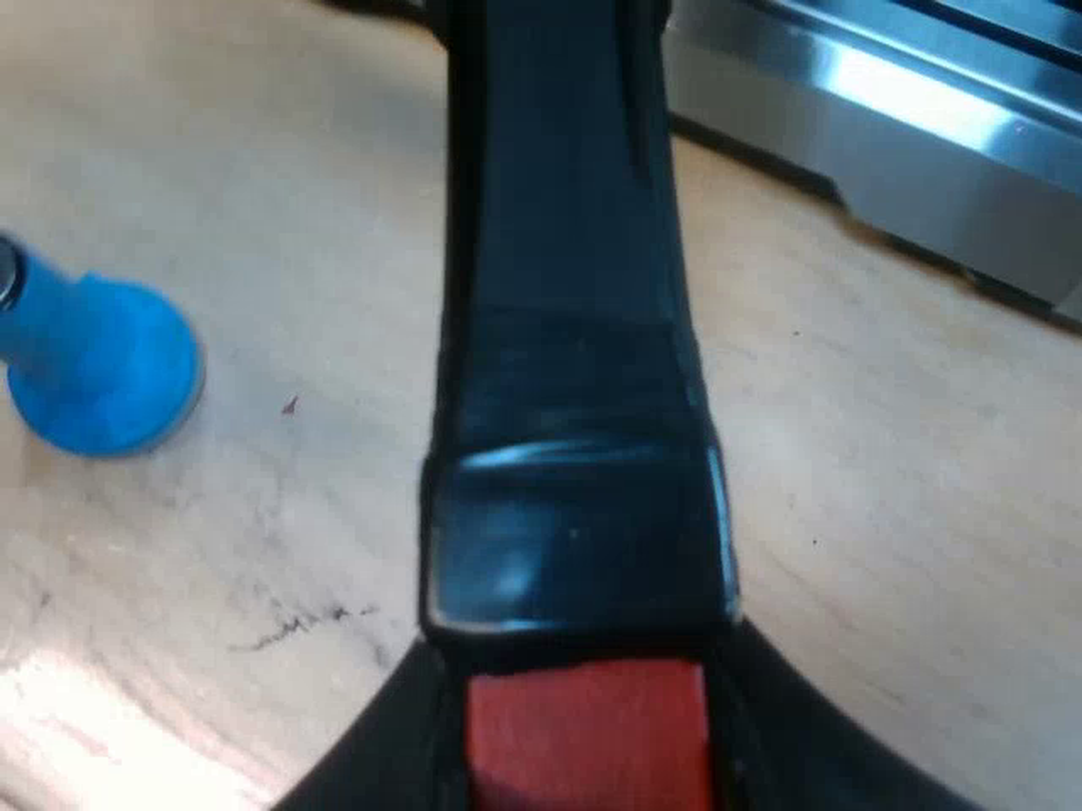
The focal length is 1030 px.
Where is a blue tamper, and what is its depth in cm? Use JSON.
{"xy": [93, 364], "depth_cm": 25.9}
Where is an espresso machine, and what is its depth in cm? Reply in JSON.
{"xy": [913, 119], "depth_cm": 24.5}
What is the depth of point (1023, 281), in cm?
26.6
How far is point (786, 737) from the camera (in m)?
0.077
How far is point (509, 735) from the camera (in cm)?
8.2
